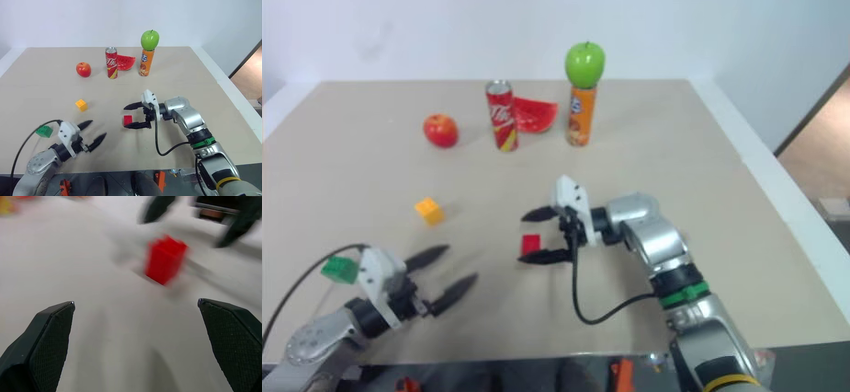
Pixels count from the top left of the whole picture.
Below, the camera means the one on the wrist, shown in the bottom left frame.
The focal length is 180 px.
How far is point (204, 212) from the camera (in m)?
0.197
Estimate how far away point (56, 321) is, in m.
0.076
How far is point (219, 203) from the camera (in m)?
0.182
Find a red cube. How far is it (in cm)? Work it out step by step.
Pixel: (166, 259)
Endpoints: (153, 279), (172, 238)
Span in pixels = √((172 - 153)² + (279 - 238)²) = 45 px
Real span ≈ 4.8 cm
Distance from the camera = focal length × real span / span in pixels = 180 × 4.8 / 45 = 19.2 cm
